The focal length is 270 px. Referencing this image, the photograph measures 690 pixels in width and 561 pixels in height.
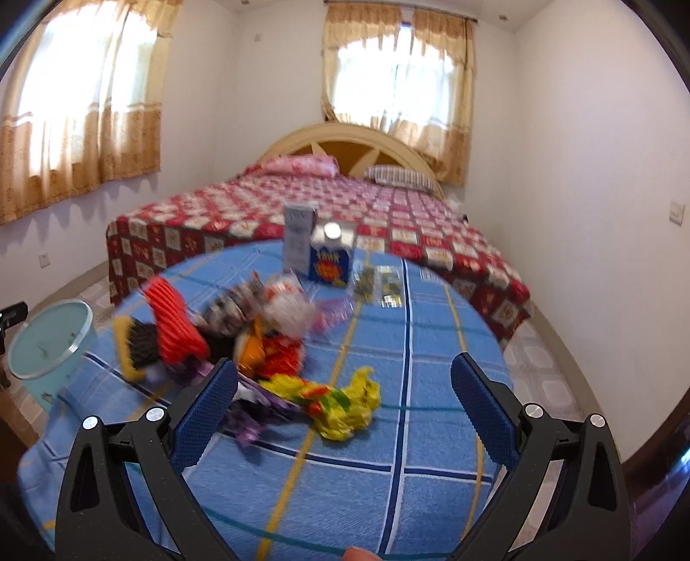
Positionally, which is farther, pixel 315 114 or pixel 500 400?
pixel 315 114

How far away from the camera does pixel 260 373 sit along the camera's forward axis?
0.835ft

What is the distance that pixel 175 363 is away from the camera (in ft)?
0.60

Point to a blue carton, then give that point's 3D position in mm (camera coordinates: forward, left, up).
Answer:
(330,263), at (467, 19, 34)

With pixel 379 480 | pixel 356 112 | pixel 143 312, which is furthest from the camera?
pixel 356 112

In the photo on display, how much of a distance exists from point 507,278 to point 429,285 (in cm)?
37.9

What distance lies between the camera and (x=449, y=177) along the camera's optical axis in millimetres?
2324

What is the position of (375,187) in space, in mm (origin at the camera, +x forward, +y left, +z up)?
(1963, -263, 741)

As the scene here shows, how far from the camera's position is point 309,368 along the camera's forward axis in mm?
289

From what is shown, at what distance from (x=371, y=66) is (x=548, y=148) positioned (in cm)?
182.0

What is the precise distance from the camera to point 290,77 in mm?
2142

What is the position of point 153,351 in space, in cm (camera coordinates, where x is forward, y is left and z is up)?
(19.4, 17.3, -6.3)

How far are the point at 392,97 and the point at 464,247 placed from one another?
219.0 cm

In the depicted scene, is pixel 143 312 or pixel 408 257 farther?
pixel 408 257

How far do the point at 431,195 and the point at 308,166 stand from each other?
3.527 feet

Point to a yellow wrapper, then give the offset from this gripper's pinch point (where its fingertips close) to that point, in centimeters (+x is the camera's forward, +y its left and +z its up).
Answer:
(345, 399), offset (8.7, -0.3, -6.5)

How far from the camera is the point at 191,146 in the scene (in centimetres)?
211.9

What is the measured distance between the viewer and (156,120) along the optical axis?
147.9 centimetres

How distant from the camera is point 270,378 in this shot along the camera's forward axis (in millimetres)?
250
